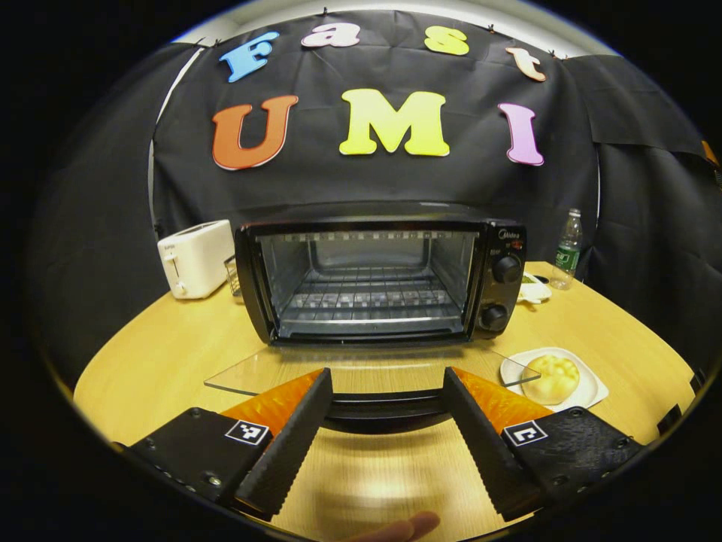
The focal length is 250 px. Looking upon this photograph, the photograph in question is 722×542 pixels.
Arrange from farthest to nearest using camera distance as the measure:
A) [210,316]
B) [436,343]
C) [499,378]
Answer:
1. [210,316]
2. [436,343]
3. [499,378]

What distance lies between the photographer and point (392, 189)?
64.6cm

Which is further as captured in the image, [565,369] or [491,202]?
[491,202]

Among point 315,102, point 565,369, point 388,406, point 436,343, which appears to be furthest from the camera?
point 315,102

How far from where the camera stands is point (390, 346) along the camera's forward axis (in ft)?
0.94

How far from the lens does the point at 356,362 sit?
0.28 metres

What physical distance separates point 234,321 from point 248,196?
465 mm

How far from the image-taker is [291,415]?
0.285 feet

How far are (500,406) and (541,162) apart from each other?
876mm

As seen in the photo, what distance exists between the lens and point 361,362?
0.28 meters

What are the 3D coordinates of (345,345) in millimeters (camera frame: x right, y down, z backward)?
(-21, 104, -287)

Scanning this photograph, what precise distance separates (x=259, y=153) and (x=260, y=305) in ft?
1.96

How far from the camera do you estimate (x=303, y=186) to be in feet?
2.11

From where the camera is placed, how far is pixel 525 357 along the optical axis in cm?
23.6

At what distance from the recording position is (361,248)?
18.11 inches

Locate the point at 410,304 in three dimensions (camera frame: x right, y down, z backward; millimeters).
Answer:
(68, 53, -325)

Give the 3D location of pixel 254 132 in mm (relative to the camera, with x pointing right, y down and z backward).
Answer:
(-350, -484, -580)

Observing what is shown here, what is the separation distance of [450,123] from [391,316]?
0.68 m

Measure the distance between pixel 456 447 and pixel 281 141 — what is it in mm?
832

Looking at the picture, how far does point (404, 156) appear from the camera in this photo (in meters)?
0.61

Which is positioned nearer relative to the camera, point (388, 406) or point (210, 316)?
point (388, 406)

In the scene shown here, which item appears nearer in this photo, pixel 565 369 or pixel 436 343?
pixel 565 369

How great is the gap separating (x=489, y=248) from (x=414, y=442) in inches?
9.15
